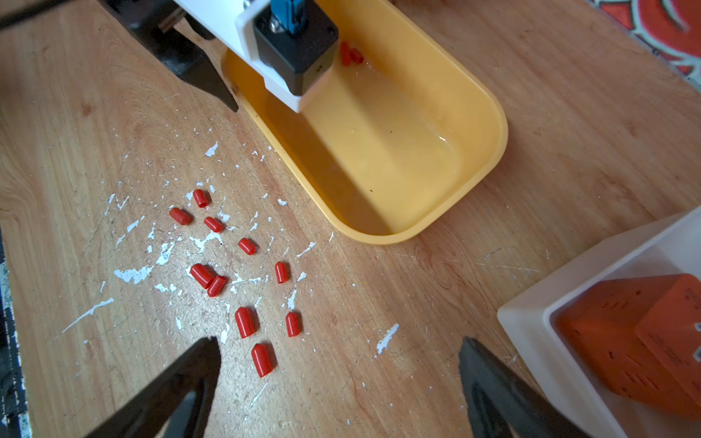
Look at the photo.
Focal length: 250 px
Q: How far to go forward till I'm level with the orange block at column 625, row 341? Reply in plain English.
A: 4.5 centimeters.
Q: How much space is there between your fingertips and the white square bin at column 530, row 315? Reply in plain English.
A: approx 13.9 centimeters
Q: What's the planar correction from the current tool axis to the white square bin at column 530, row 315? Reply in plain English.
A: The gripper should go 12.2 centimeters right and 3.9 centimeters down.
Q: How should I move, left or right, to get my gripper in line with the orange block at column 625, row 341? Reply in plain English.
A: Right, as far as I can tell.
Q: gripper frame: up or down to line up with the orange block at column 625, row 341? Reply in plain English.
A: To aim directly at the orange block at column 625, row 341, the end effector must shift, in its own frame, down.
